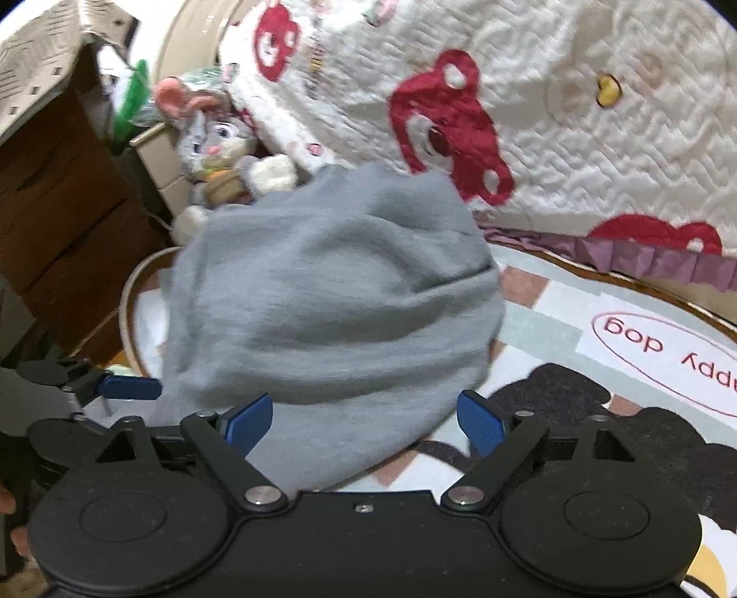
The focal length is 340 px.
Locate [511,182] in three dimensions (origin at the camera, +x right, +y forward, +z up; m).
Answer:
(0.206, 0.418, 0.187)

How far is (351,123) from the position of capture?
580mm

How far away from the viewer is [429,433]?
0.292 meters

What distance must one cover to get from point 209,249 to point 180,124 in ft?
1.774

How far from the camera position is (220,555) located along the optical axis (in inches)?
1.59

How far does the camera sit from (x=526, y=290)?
1.320 feet

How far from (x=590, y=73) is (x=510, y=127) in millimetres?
140

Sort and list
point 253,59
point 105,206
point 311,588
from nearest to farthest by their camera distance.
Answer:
point 311,588 → point 105,206 → point 253,59

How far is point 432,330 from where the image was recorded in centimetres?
33.0

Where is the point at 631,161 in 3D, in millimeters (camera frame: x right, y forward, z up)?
(299, 263, 174)

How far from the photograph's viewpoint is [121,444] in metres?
0.073

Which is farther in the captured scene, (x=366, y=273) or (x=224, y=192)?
(x=224, y=192)

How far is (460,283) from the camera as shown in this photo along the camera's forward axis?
13.81 inches

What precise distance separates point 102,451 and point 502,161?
49.5 centimetres

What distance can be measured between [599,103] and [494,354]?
1.017 feet

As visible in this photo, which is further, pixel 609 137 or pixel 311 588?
pixel 609 137

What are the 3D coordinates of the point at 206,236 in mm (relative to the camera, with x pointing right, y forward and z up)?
(-193, 385, 101)

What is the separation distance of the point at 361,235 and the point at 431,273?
0.082m

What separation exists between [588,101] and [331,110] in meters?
0.489

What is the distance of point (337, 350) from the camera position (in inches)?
12.26

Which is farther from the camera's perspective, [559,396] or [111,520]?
[559,396]

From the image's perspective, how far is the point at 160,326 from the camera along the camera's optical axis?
0.598 meters

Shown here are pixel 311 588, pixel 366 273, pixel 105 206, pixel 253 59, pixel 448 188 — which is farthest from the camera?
pixel 253 59
